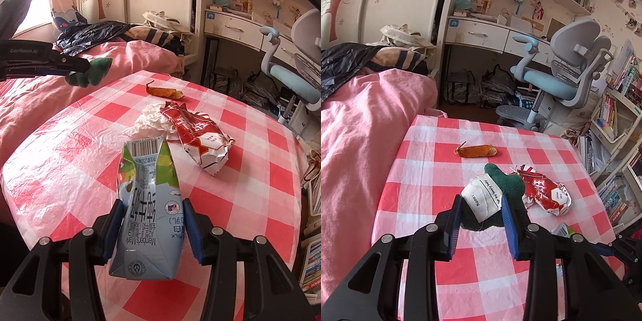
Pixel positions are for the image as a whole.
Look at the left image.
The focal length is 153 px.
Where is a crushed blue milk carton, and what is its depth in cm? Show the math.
Position in the image: (150, 205)
Edges: (123, 206), (183, 211)
Apparent size = sqrt((183 - 123)^2 + (211 - 206)^2) = 60 px
Actual size: about 4.2 cm
Distance from the camera = focal length * actual size / apparent size = 153 * 4.2 / 60 = 10.7 cm
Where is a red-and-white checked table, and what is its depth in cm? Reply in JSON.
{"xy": [263, 173], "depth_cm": 19.1}
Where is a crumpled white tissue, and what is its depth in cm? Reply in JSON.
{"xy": [150, 121], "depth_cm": 22.8}
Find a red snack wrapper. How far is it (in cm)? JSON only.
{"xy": [199, 133], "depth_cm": 20.0}
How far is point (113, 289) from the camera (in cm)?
10.7
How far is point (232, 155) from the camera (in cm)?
21.3
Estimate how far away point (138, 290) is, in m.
0.108
